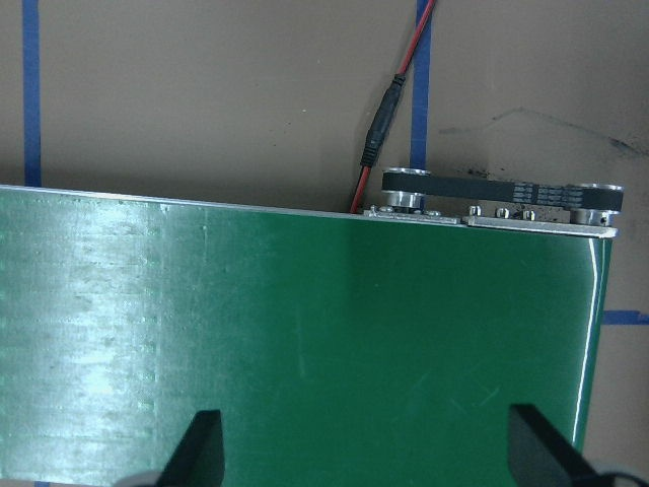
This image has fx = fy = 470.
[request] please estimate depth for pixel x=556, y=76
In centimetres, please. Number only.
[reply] 29.9
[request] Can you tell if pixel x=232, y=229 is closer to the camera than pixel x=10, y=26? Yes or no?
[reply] yes
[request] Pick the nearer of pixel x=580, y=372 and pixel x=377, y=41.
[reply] pixel x=580, y=372
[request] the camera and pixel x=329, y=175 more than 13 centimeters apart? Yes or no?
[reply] yes
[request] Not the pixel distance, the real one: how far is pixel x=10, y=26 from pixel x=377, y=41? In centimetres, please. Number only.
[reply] 22.6
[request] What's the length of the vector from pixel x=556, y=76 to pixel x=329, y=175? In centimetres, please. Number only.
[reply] 15.9
